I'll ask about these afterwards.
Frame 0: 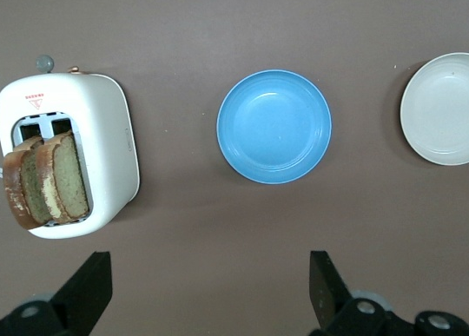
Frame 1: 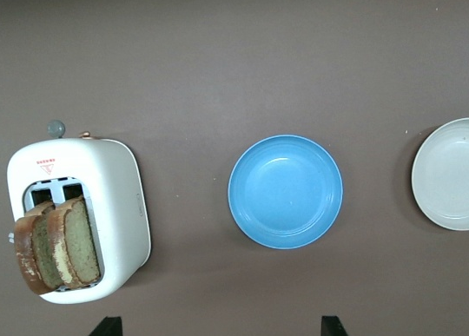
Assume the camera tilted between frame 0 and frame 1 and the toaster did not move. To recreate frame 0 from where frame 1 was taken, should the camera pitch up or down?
Down
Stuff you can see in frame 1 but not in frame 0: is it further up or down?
Up
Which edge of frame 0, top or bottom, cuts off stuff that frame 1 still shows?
Top
